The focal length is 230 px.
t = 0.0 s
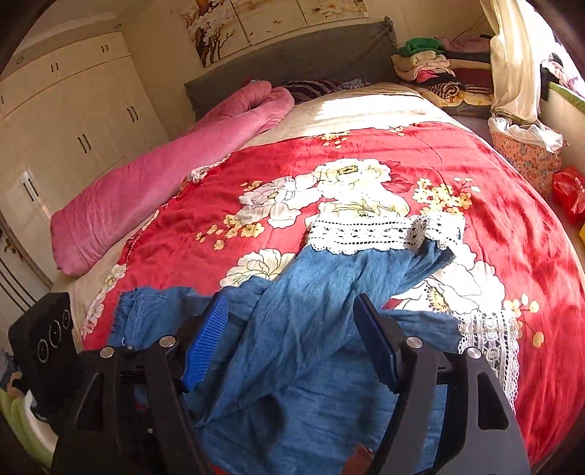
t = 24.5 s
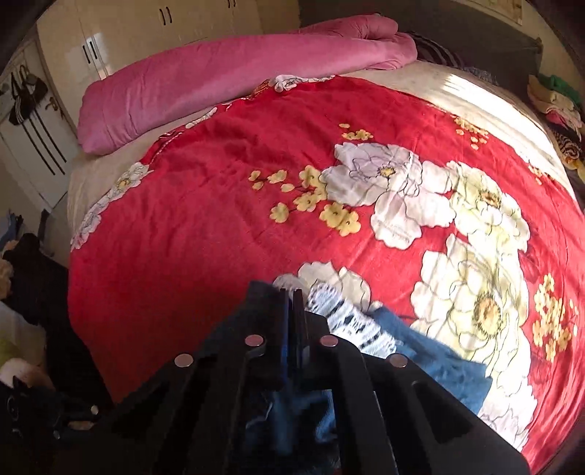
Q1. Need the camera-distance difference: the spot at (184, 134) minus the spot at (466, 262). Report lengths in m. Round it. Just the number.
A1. 0.19

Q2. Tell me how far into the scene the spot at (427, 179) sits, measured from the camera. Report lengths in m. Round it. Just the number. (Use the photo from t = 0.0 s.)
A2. 0.32

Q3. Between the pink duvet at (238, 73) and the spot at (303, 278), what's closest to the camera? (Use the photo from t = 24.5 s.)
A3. spot at (303, 278)

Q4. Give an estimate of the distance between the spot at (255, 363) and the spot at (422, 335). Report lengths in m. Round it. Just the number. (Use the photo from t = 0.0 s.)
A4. 0.15

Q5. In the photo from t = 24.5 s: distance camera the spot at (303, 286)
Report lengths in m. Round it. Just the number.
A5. 0.18

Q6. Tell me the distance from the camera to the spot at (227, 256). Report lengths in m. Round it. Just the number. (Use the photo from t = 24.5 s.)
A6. 0.21

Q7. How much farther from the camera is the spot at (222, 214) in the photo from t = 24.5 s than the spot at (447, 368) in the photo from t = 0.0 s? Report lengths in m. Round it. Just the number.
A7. 0.18

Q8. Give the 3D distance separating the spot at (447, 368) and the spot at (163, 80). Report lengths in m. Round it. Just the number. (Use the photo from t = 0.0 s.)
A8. 3.20

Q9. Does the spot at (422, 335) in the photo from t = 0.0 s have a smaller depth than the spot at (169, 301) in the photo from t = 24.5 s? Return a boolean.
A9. True

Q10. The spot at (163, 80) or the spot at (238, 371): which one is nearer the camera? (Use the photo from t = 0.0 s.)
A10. spot at (238, 371)

